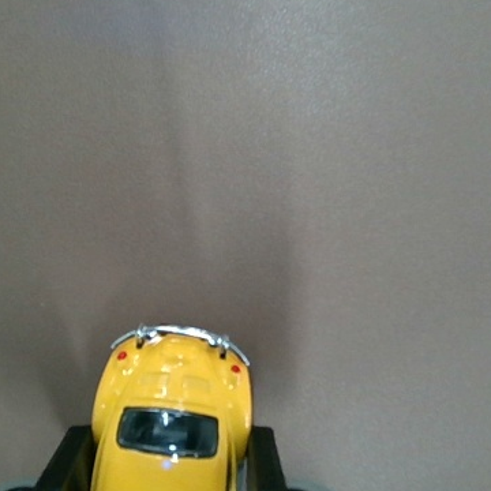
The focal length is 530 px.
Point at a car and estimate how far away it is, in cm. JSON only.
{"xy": [172, 409], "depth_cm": 13.7}
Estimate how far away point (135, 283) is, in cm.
16.3
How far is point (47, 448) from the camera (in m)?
0.168
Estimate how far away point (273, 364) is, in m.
0.166
